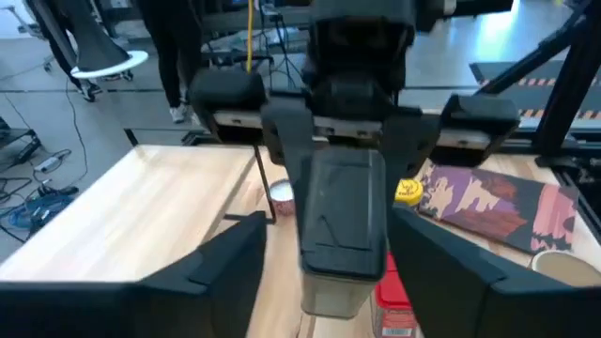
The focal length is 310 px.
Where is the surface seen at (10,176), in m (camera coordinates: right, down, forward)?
(-2.016, 0.034, 2.077)

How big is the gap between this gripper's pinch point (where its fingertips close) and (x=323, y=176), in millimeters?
24

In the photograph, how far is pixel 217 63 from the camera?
9.470 ft

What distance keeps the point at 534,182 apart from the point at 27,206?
2360 mm

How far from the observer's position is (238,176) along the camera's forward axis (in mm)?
374

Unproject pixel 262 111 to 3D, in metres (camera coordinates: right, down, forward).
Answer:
(-0.022, -0.034, 0.169)

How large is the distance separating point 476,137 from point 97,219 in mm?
380

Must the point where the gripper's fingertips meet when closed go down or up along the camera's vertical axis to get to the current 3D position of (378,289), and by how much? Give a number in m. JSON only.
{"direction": "down", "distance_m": 0.101}

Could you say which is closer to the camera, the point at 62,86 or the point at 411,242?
the point at 411,242

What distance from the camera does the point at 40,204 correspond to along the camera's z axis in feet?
5.752

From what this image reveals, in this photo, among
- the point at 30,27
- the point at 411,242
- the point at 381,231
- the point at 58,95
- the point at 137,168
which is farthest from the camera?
the point at 30,27

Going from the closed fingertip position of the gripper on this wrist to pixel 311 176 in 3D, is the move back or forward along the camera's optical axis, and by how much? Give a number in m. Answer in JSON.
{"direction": "forward", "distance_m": 0.018}

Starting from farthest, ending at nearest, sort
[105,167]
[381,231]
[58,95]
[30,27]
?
[30,27]
[58,95]
[105,167]
[381,231]

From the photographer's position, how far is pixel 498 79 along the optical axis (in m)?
0.518

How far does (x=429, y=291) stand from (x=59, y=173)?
2603mm

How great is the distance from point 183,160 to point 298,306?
247 millimetres

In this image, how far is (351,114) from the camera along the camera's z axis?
180 millimetres

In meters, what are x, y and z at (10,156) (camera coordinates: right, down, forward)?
(-2.135, -0.115, 2.200)

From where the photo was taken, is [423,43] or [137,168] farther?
[423,43]

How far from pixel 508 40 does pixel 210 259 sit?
13.045 feet

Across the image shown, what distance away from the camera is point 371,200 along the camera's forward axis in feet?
0.383

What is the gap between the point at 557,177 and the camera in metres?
0.518

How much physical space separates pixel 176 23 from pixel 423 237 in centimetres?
227.2

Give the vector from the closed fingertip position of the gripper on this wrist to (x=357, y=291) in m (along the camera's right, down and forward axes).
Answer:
(0.010, 0.026, 0.004)

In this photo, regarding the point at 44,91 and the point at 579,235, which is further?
the point at 44,91

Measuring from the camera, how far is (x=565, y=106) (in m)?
0.503

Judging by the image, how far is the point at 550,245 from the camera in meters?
0.407
